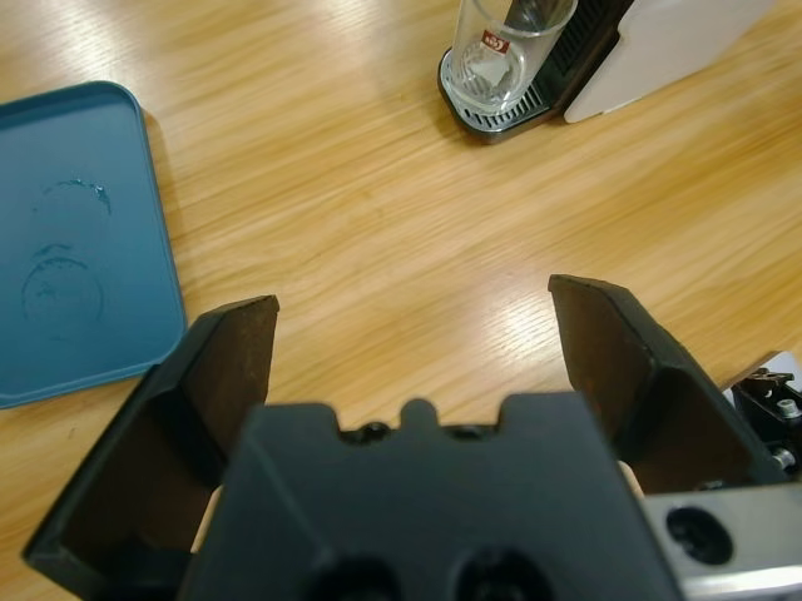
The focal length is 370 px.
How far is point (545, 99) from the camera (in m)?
0.310
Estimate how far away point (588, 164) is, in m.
0.336
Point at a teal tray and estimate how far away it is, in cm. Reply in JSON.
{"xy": [75, 277], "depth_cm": 28.0}
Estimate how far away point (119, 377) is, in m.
0.272
